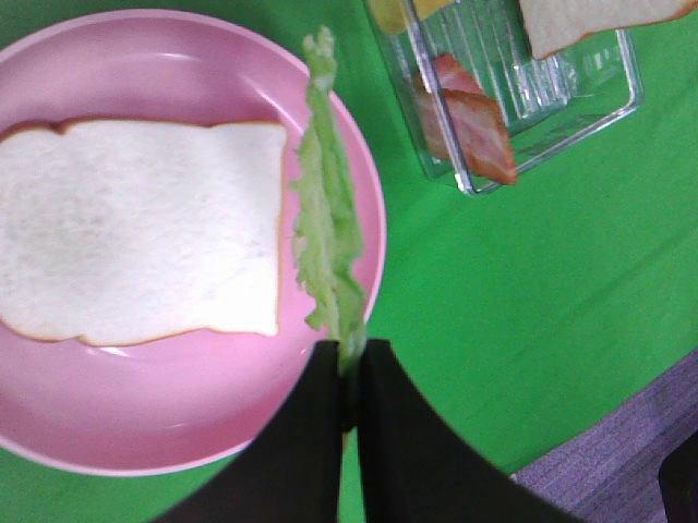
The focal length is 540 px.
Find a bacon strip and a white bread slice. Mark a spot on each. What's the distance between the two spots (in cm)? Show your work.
Bacon strip: pixel (476, 114), depth ~ 24.6 cm
White bread slice: pixel (139, 226), depth ~ 23.9 cm
Offset in the image plane ~ 15.9 cm
Depth offset = 24.6 - 23.9 = 0.7 cm
Total distance = sqrt(offset in the image plane**2 + depth offset**2) = sqrt(15.9**2 + 0.7**2) = 15.9 cm
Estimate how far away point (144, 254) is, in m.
0.241
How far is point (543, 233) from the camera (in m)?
0.369
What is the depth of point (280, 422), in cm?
8.4
